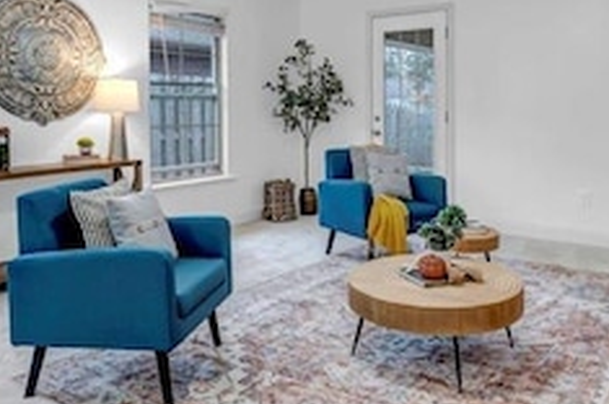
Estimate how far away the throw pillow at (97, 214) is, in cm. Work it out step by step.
Opposite edges: (105, 184), (104, 248)
True size ≈ 27.8 cm
Size in pixels = sqrt((105 - 104)^2 + (248 - 184)^2) = 64 px
Focal length ≈ 640 px
Depth = focal length * true size / size in pixels = 640 * 27.8 / 64 = 278.0 cm
